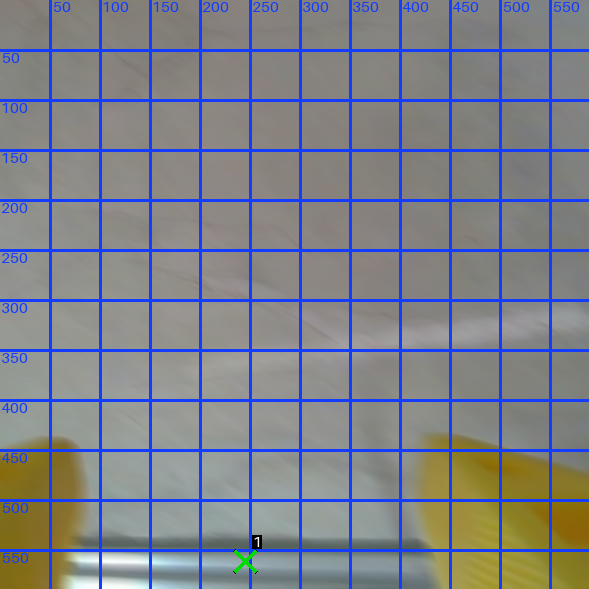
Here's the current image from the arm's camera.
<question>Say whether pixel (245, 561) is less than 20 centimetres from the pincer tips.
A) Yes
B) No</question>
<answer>B</answer>
